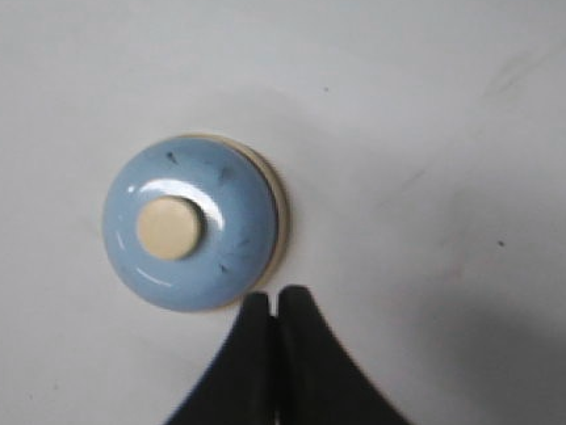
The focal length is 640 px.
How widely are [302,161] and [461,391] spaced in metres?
0.10

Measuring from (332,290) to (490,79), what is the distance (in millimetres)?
94

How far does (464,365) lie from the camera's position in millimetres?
232

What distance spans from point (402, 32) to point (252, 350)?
0.17 metres

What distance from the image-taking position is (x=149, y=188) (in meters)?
0.20

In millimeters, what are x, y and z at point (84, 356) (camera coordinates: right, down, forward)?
(-74, 54, 247)

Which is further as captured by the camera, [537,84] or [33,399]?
[33,399]

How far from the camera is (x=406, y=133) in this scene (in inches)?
9.13

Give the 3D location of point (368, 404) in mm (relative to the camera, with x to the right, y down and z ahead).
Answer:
(10, 23, 79)

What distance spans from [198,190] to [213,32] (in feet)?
0.23

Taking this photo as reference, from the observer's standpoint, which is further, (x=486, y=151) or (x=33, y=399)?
(x=33, y=399)

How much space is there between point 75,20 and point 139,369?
13.5 cm

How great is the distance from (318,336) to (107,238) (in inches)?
5.29

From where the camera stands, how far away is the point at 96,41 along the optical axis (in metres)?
0.24

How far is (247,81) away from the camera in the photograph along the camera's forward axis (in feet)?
0.78

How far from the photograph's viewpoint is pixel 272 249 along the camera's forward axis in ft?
0.73

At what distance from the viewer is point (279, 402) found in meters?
0.10

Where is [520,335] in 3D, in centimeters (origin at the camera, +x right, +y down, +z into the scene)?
(8.2, 4.2, 23.0)

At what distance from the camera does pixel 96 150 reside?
9.63 inches

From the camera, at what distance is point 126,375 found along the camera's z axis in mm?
246
